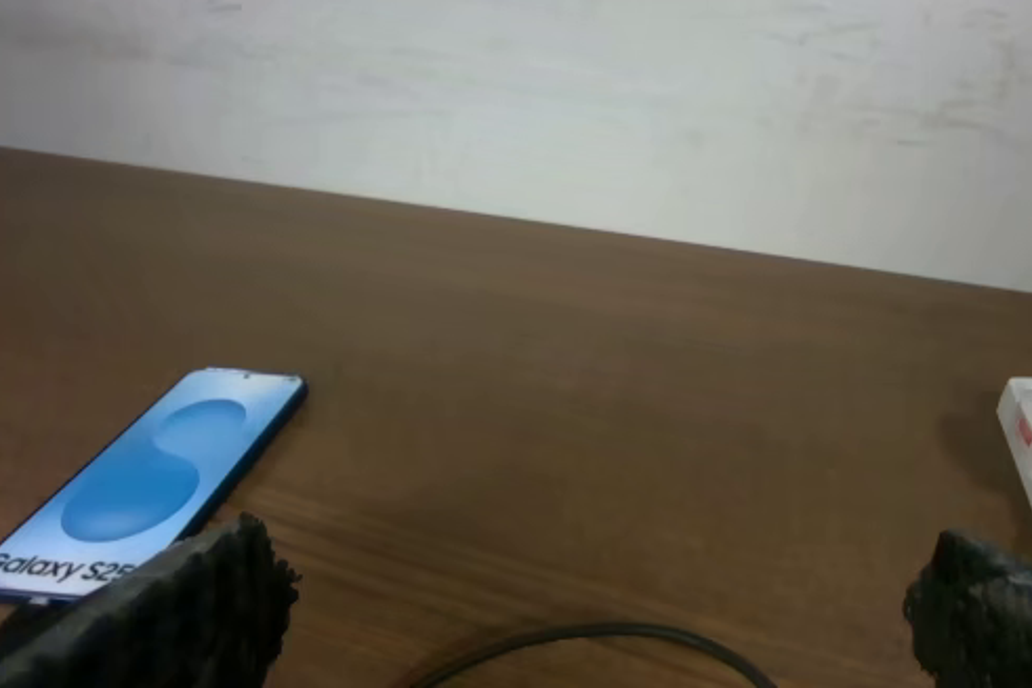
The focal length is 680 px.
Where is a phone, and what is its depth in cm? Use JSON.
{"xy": [141, 497], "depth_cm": 31.8}
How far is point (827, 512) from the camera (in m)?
0.343
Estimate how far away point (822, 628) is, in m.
0.284
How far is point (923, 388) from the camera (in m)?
0.445
